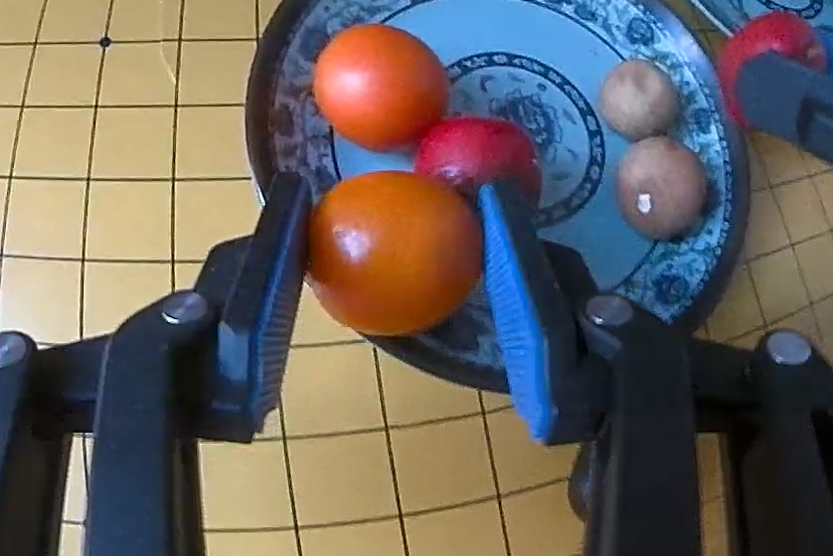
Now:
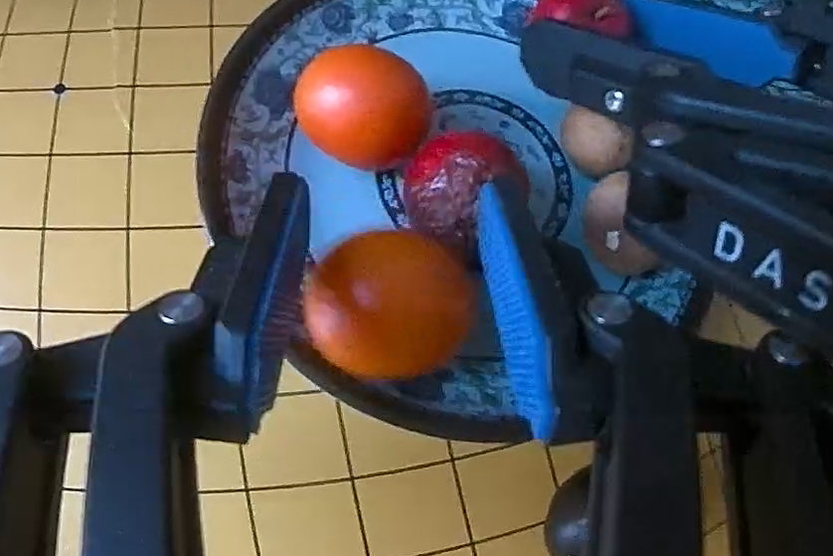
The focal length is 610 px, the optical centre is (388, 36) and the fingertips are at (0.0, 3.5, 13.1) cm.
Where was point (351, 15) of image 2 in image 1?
out of view
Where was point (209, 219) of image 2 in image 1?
[257, 170]
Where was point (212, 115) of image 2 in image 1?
[258, 72]
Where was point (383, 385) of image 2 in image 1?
[414, 334]
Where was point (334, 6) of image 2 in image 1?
out of view
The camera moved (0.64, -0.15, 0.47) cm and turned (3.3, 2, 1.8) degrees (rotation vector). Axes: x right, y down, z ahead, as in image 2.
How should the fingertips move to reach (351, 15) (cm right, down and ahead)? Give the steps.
Same point in image 1: out of view, so can't triangulate
Depth by eye ≈ 18.8 cm
Right of the camera = (x − centre x) × depth ÷ focal length = (351 − 388) × 18.8 ÷ 610 = -1.1 cm
Down from the camera = (y − centre y) × depth ÷ focal length = (15 − 36) × 18.8 ÷ 610 = -0.6 cm
Offset = (right, down, depth) − fingertips = (-1.1, -0.6, 18.8) − (0.0, 3.5, 13.1) = (-1.1, -4.1, 5.7) cm
Between the fingers? no
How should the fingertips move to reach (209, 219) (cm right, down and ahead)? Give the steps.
Same point in image 1: (257, 170)
Lens distortion: too large to triangulate
Depth by eye ≈ 13.0 cm
Right of the camera ≈ -4.1 cm
Down from the camera ≈ 4.2 cm
Offset = (right, down, depth) − fingertips = (-4.1, 4.2, 13.0) − (0.0, 3.5, 13.1) = (-4.1, 0.7, -0.1) cm
Between the fingers? maybe
